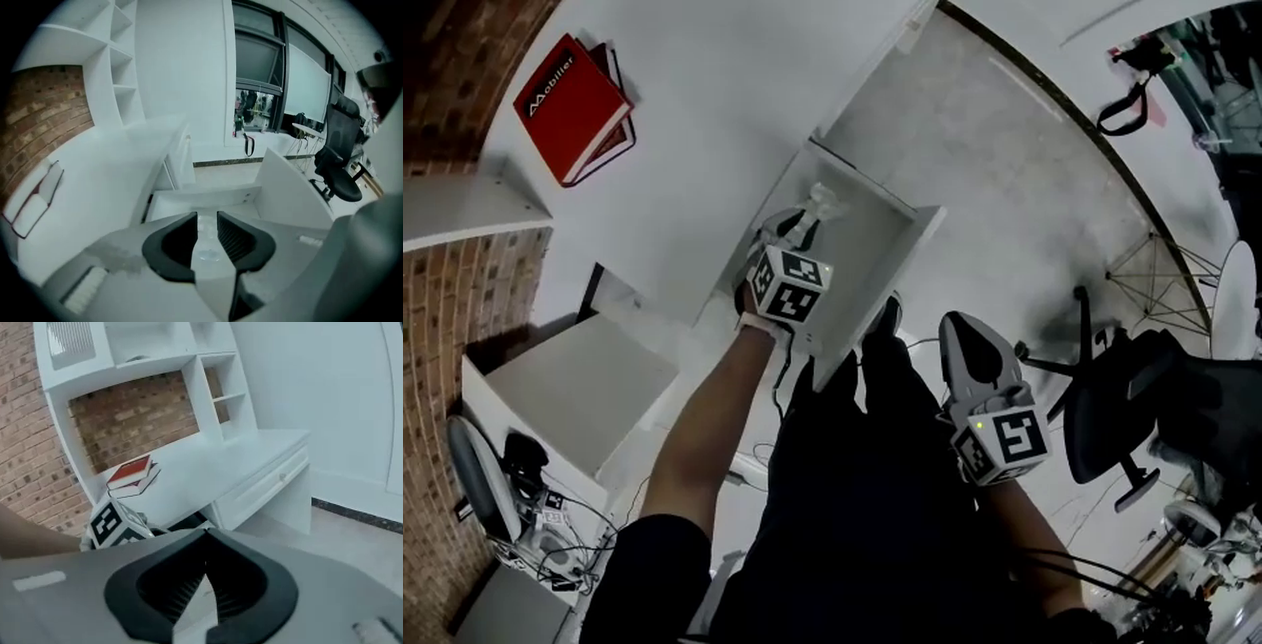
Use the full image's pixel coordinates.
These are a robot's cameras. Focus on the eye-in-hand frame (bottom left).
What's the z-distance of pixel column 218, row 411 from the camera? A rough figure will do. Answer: It's 1079 mm away.
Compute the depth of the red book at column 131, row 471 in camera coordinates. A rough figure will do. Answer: Roughly 635 mm.
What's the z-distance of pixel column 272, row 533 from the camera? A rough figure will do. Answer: It's roughly 1132 mm from the lens.
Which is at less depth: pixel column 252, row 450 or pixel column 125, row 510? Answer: It looks like pixel column 125, row 510 is nearer.
